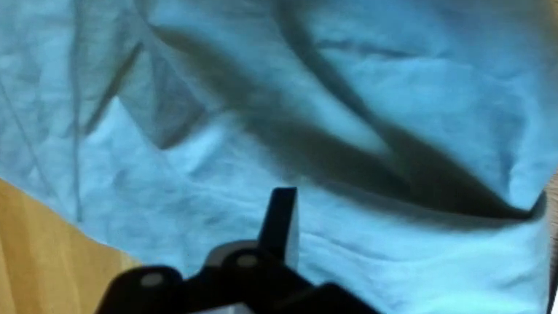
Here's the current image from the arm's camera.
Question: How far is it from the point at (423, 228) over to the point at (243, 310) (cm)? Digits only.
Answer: 8.1

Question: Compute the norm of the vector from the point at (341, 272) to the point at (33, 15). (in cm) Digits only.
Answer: 16.4

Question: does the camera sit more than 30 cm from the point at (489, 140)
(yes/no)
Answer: No.

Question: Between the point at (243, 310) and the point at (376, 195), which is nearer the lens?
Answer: point at (243, 310)

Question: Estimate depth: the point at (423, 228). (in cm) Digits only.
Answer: 17.0

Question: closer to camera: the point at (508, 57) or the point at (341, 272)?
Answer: point at (508, 57)

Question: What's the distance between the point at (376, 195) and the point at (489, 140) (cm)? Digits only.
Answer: 4.1

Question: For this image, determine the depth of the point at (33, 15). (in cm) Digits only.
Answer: 23.2

